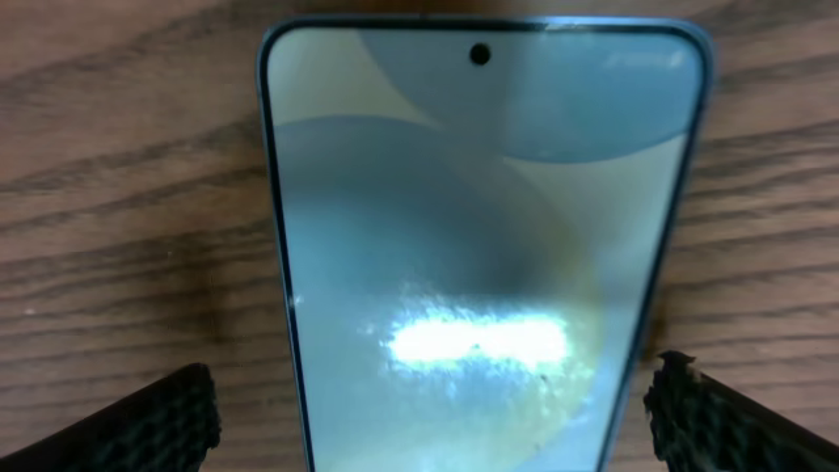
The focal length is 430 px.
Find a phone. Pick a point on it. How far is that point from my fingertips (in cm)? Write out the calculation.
Where the fingertips would meet: at (416, 387), depth ≈ 9.5 cm
Phone: at (479, 139), depth ≈ 7.4 cm
Ahead = object depth - fingertip depth = 7.4 - 9.5 = -2.1 cm
Right of the fingertips ≈ 1.1 cm
Down from the fingertips ≈ -5.1 cm
Straight-line distance = sqrt(ahead^2 + right^2 + down^2) = sqrt((-2.1)^2 + 1.1^2 + (-5.1)^2) = 5.6 cm
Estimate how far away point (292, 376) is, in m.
0.109
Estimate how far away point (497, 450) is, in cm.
10.4
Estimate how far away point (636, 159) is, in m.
0.074
